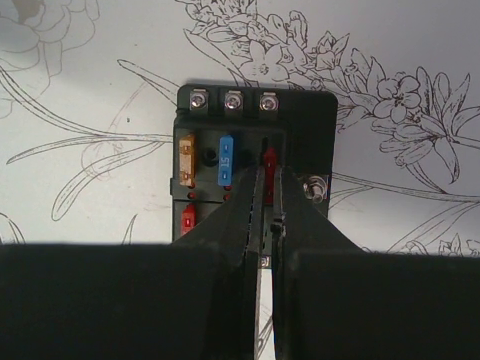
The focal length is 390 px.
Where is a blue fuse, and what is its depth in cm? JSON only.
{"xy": [226, 144], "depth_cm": 15.5}
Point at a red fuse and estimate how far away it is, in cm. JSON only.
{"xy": [188, 217], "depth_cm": 16.3}
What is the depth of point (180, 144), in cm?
16.0
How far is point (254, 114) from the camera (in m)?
0.17
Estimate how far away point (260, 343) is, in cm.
6.9
